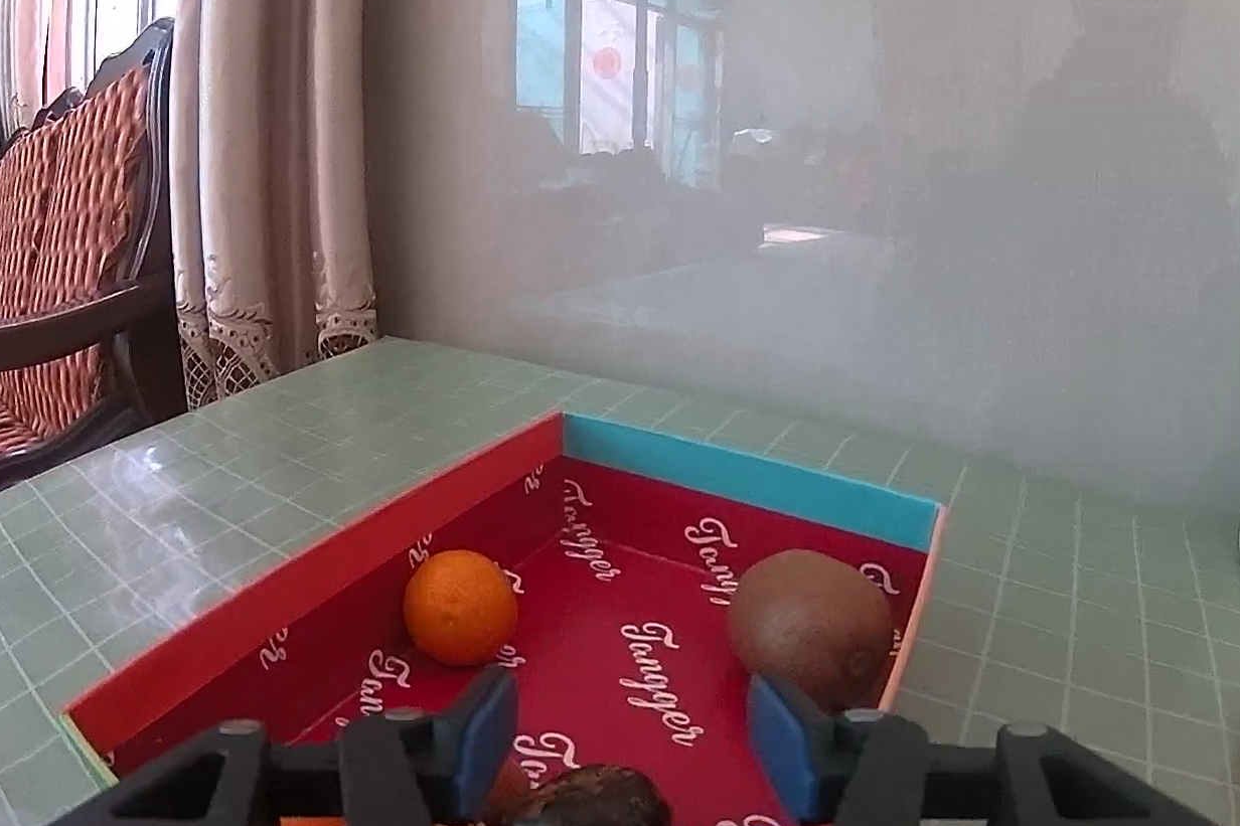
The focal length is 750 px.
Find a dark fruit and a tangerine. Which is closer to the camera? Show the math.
Dark fruit: at (603, 819), depth ≈ 16.4 cm
Tangerine: at (458, 597), depth ≈ 23.7 cm
Comparison: 16.4 < 23.7
Closer to the camera: dark fruit
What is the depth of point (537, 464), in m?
0.309
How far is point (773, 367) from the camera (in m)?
0.517
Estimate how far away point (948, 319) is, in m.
0.438
